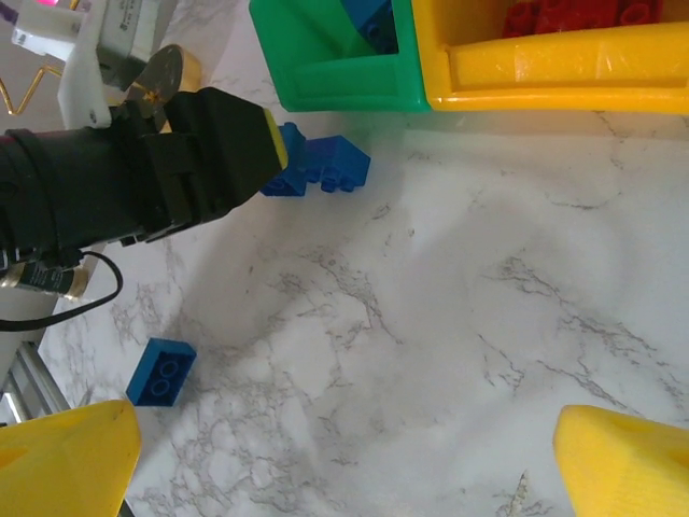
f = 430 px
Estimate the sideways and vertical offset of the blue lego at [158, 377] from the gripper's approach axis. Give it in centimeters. In the gripper's own frame, pointing the fingers straight at the blue lego at [158, 377] calls for a shift of 14.2 cm to the left and 13.9 cm down.
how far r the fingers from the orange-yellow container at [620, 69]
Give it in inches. Estimated at 6.1 in.
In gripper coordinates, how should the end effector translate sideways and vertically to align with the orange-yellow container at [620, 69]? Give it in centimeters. It's 9.7 cm to the right and 7.2 cm up in the gripper's frame.
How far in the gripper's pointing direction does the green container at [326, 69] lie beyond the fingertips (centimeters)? Something like 20.3 cm.
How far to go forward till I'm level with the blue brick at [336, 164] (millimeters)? 178 mm from the fingertips.
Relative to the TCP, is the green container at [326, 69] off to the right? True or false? false
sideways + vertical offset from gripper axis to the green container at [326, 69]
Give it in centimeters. Aligning the claw with the green container at [326, 69] in the tool frame takes 1.3 cm to the left and 7.1 cm up.
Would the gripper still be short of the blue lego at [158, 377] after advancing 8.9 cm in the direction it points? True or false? true
